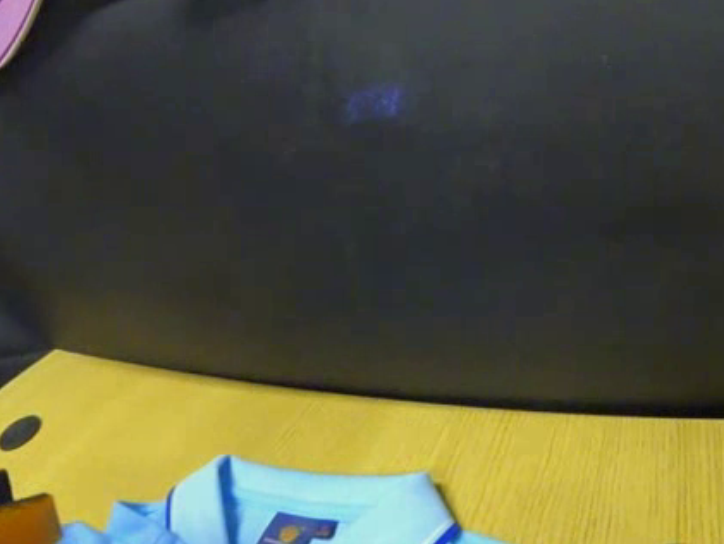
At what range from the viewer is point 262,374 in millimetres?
430

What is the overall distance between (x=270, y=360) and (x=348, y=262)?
0.427ft

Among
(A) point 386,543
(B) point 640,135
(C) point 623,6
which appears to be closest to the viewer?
(C) point 623,6

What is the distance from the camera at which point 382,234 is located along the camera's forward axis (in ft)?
1.03

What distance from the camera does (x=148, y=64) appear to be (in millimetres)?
327

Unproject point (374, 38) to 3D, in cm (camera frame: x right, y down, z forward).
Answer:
(-0.4, -13.4, 26.2)

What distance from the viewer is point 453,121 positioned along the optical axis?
26.4 cm

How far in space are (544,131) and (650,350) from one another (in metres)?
0.15

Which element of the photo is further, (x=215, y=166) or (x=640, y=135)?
(x=215, y=166)

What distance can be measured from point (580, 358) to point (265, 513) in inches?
8.54

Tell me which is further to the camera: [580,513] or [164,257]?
[164,257]

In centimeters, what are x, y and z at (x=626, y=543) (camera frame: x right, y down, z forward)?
(11.6, 14.8, 20.9)

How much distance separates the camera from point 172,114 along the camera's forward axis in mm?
337

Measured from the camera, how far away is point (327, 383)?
1.321ft

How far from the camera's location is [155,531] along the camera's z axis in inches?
10.99

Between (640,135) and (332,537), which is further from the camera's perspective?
(332,537)

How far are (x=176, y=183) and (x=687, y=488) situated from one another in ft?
1.25

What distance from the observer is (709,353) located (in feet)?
0.84

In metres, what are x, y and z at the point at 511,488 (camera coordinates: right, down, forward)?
(0.075, 0.134, 0.272)

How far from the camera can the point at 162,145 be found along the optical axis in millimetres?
352

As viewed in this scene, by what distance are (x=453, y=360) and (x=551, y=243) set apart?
0.11m

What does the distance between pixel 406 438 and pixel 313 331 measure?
10.2 centimetres

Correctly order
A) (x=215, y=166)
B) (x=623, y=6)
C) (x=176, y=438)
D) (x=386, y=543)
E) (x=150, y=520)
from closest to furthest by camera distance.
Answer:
(x=623, y=6) → (x=386, y=543) → (x=150, y=520) → (x=215, y=166) → (x=176, y=438)
